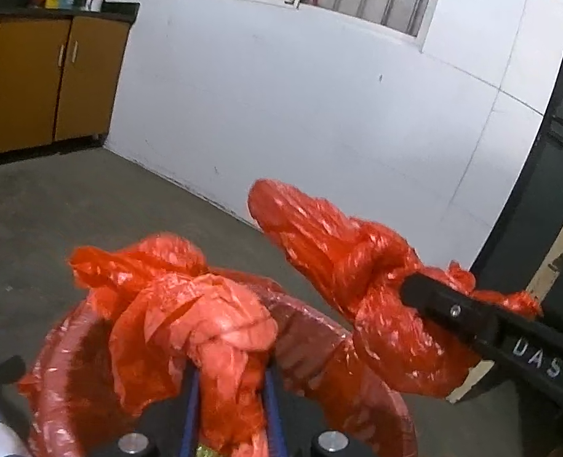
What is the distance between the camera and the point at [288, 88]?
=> 144.8 centimeters from the camera.
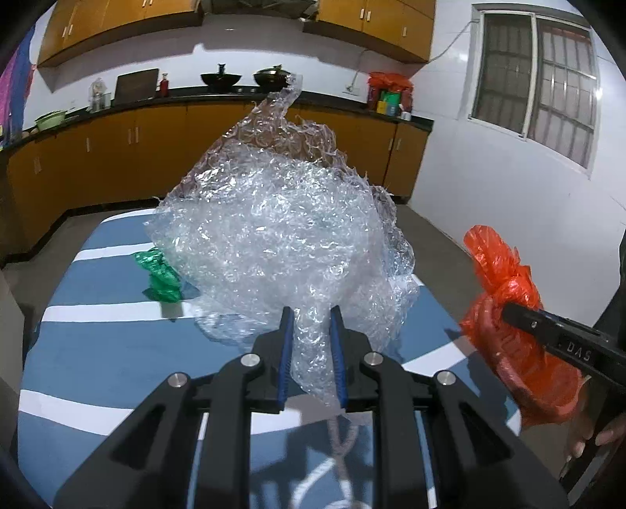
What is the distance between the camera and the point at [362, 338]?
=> 9.1 centimeters from the camera.
